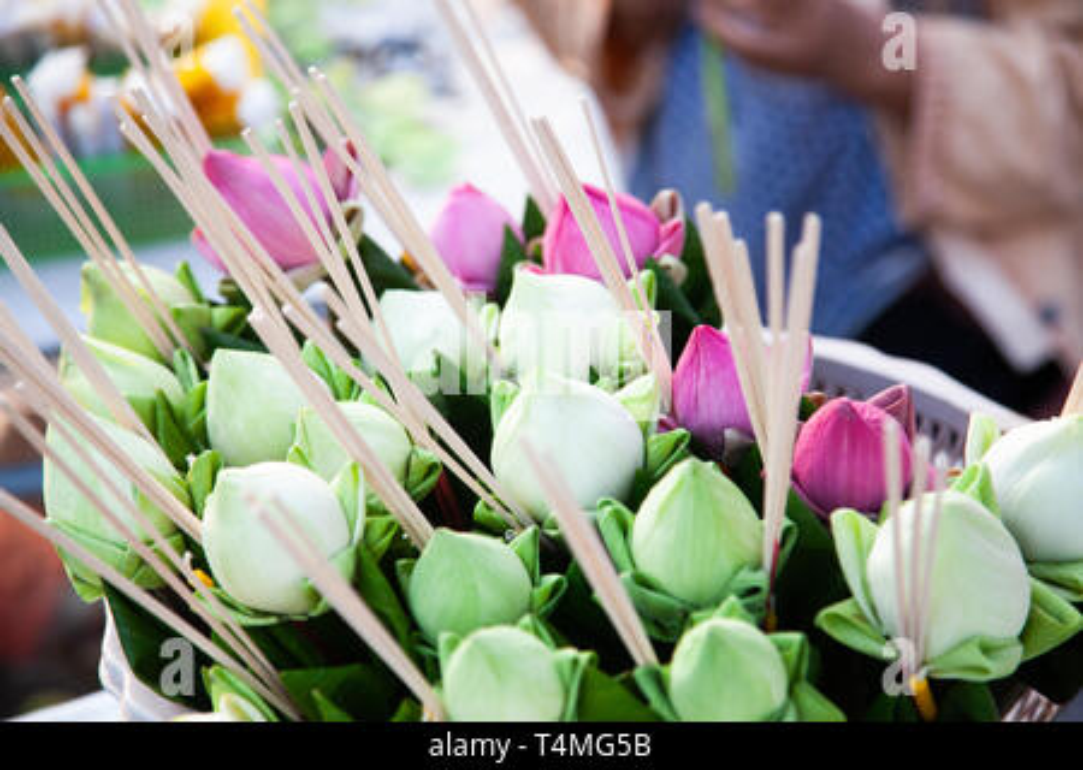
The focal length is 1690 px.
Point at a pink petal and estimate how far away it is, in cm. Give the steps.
Location: (708, 388)
Endpoints: (701, 326), (715, 451)
Apparent span = √((715 - 701)² + (451 - 326)²) = 126 px
Physical span ≈ 5.0 cm
Distance = focal length · physical span / apparent span = 1690 · 5.0 / 126 = 67.1 cm
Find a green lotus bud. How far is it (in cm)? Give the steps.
Location: (102, 487)
Endpoints: (92, 417), (138, 583)
Apparent span = √((138 - 92)² + (583 - 417)²) = 172 px
Physical span ≈ 6.7 cm
Distance = focal length · physical span / apparent span = 1690 · 6.7 / 172 = 65.8 cm
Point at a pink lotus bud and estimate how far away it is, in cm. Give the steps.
Location: (268, 205)
Endpoints: (203, 169), (328, 220)
Apparent span = √((328 - 203)² + (220 - 169)²) = 135 px
Physical span ≈ 6.2 cm
Distance = focal length · physical span / apparent span = 1690 · 6.2 / 135 = 77.6 cm
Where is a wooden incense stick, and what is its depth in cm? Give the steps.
Location: (104, 217)
Endpoints: (15, 78), (198, 359)
Apparent span = √((198 - 15)² + (359 - 78)²) = 335 px
Physical span ≈ 15.1 cm
Distance = focal length · physical span / apparent span = 1690 · 15.1 / 335 = 76.2 cm
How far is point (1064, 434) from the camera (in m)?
0.62
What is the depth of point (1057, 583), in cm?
62.3
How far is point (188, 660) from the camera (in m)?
0.64
